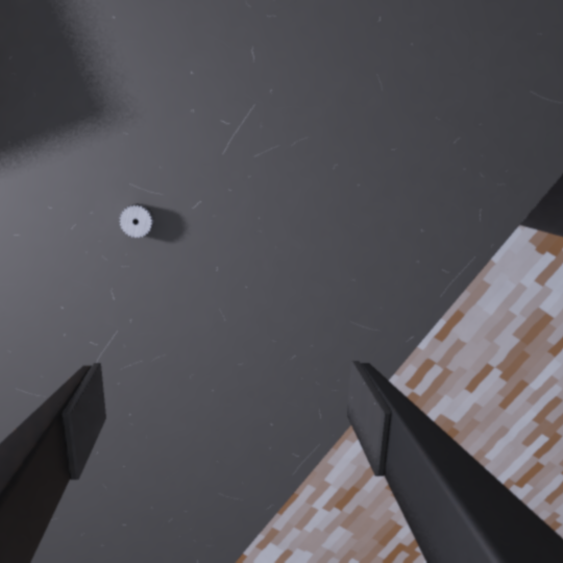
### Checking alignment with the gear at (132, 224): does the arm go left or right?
left

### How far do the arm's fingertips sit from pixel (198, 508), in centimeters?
39.6

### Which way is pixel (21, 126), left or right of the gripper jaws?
left

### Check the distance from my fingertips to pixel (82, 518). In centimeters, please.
43.4

